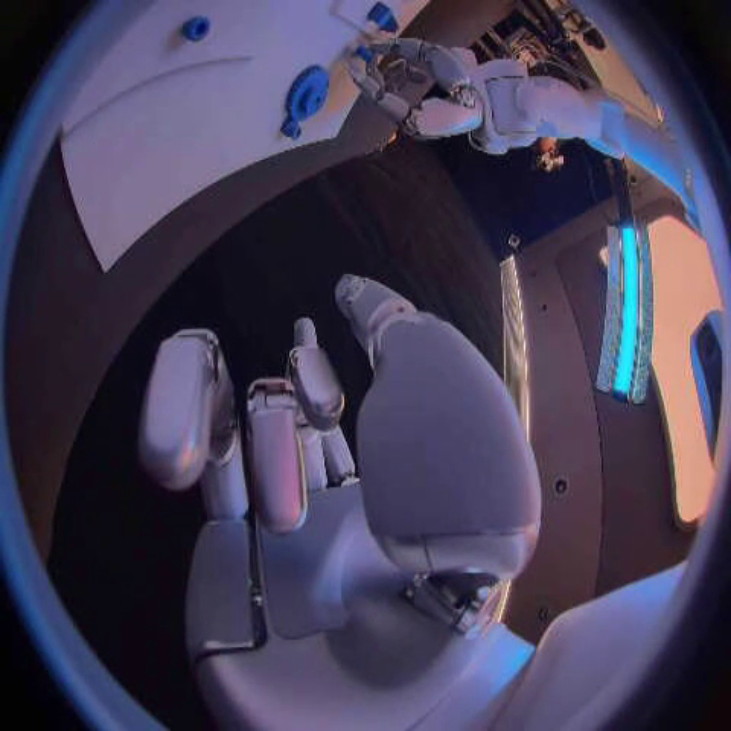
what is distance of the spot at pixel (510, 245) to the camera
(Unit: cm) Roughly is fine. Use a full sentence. From where the picture was taken, the spot at pixel (510, 245) is about 223 centimetres away.
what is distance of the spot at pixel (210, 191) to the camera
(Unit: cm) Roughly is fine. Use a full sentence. From where the picture was taken, the spot at pixel (210, 191) is about 15 centimetres away.
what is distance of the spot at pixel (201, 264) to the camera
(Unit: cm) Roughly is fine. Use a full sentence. From where the picture was taken, the spot at pixel (201, 264) is about 22 centimetres away.
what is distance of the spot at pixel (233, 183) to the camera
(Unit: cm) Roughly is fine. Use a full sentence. From where the picture was taken, the spot at pixel (233, 183) is about 18 centimetres away.
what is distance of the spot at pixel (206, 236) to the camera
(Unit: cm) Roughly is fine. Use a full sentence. From where the picture was taken, the spot at pixel (206, 236) is about 20 centimetres away.
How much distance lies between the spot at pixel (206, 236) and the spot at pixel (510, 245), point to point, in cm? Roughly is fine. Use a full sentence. The Euclidean distance from the spot at pixel (206, 236) to the spot at pixel (510, 245) measures 328 centimetres.
